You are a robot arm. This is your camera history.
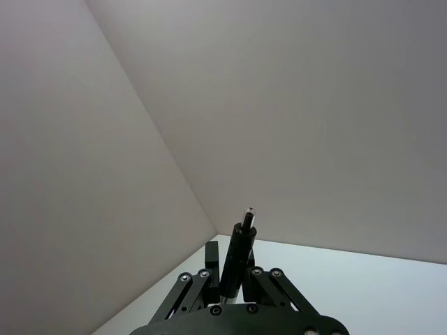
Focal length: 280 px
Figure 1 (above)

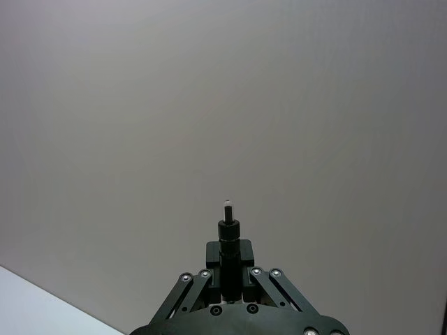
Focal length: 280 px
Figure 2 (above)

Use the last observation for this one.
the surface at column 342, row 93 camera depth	28.0 centimeters
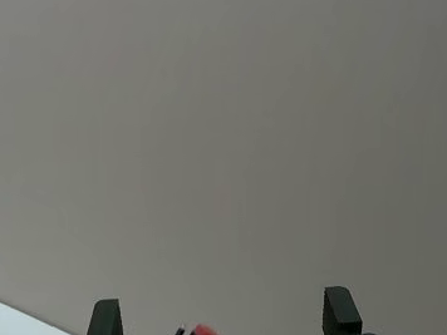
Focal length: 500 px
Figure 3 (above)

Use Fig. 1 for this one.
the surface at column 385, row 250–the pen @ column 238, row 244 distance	39.1 centimeters
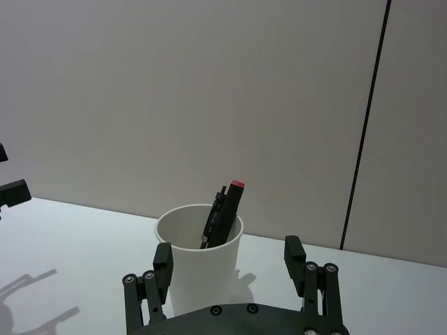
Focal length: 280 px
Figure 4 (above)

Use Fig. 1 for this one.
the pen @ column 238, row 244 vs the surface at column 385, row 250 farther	The surface at column 385, row 250
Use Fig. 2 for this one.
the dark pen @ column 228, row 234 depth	13.2 centimeters
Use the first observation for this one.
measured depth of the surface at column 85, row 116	67.3 centimeters
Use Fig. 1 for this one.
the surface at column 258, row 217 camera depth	65.0 centimeters
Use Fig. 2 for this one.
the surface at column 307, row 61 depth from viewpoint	29.3 centimeters
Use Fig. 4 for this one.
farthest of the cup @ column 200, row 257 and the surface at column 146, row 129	The surface at column 146, row 129
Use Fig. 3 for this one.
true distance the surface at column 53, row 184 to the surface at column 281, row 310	22.2 centimeters
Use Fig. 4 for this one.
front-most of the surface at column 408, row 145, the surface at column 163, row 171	The surface at column 408, row 145
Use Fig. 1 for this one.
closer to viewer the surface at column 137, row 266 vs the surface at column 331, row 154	The surface at column 331, row 154
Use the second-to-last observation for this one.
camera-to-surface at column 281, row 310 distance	37.6 centimeters
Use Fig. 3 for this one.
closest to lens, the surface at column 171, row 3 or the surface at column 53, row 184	The surface at column 171, row 3
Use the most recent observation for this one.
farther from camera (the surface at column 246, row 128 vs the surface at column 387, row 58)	The surface at column 246, row 128
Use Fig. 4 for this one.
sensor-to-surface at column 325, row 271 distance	13.5 centimeters
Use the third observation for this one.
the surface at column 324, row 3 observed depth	31.7 centimeters
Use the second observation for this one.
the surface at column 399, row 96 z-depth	25.6 centimeters
